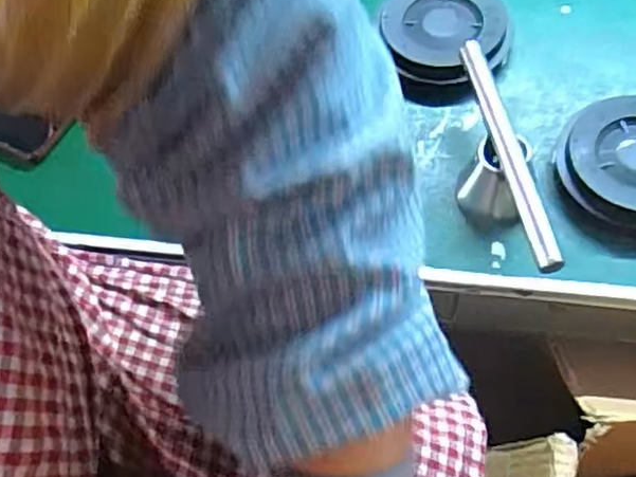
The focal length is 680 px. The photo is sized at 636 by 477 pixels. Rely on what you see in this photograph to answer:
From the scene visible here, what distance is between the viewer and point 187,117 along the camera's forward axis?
0.766ft

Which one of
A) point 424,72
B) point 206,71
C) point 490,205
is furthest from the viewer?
point 424,72

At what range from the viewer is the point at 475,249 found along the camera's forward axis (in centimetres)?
52.8

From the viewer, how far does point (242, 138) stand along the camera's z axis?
0.759ft

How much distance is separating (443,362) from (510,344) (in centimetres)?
43.3

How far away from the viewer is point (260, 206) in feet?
0.756

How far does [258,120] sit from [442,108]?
39.1 cm

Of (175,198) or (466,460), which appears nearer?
(175,198)

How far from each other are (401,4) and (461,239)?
0.744 feet

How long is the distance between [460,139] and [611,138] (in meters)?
0.119

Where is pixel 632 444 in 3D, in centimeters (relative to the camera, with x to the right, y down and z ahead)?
(24.6, 16.2, 51.9)

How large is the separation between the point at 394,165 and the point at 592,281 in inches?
12.39

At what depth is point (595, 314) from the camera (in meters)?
0.618

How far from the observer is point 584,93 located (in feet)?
1.906

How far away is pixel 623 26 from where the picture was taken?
62.0cm

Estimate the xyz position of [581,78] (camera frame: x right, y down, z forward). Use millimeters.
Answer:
(230, -139, 590)

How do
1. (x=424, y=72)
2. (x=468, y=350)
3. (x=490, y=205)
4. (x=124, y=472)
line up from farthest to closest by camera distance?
(x=468, y=350) → (x=424, y=72) → (x=490, y=205) → (x=124, y=472)

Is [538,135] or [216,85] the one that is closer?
[216,85]

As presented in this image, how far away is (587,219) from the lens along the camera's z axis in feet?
1.699

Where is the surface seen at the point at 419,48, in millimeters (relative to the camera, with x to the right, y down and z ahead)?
(88, -164, 591)

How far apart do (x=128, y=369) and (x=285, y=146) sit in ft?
0.682

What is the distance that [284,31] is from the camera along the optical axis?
22.9 cm
